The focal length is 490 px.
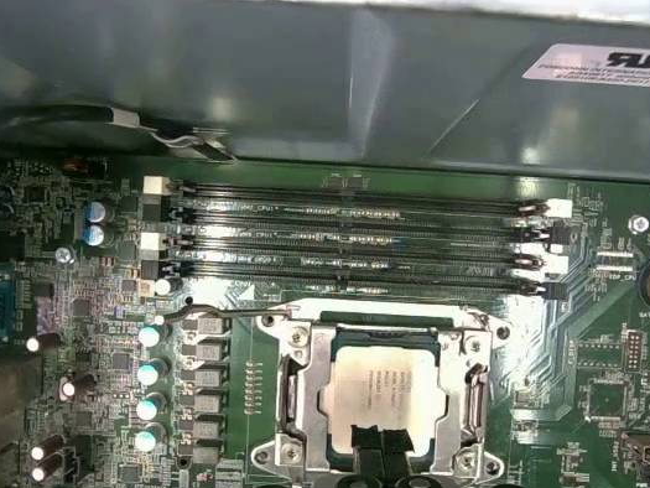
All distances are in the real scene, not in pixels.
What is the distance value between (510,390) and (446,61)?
15.2cm

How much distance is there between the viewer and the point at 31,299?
0.669 feet

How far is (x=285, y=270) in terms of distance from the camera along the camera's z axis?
7.81 inches

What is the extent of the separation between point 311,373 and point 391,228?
2.58 inches

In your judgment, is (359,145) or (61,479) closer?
(359,145)

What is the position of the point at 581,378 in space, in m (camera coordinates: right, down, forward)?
(0.106, 0.056, 0.194)

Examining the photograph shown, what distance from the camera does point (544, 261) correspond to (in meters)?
0.18

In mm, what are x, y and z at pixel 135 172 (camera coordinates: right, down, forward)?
(-76, -29, 203)

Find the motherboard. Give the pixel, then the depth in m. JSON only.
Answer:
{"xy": [601, 369], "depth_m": 0.194}

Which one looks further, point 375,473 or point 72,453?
point 72,453

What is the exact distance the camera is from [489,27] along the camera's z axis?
74 millimetres

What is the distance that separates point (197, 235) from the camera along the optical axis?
197 mm

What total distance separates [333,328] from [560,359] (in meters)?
0.10

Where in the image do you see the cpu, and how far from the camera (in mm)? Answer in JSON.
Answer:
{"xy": [375, 390], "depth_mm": 190}

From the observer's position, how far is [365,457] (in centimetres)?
13.8

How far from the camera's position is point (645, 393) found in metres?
0.19

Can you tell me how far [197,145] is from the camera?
190 millimetres

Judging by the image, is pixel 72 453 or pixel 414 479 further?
pixel 72 453

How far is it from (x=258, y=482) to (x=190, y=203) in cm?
11.8
